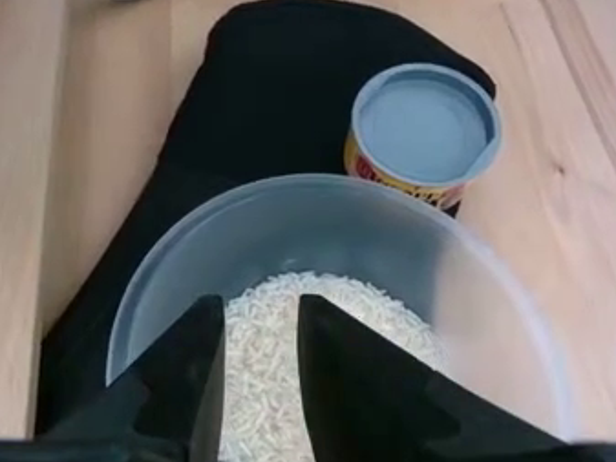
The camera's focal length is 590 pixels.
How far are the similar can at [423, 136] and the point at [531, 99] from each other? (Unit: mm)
119 millimetres
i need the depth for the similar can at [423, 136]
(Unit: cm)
28.0 centimetres
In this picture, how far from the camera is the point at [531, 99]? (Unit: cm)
36.6 centimetres
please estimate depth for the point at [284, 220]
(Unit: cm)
24.6 centimetres
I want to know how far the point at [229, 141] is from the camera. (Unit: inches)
11.6 inches
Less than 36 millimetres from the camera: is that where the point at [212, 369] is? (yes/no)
no
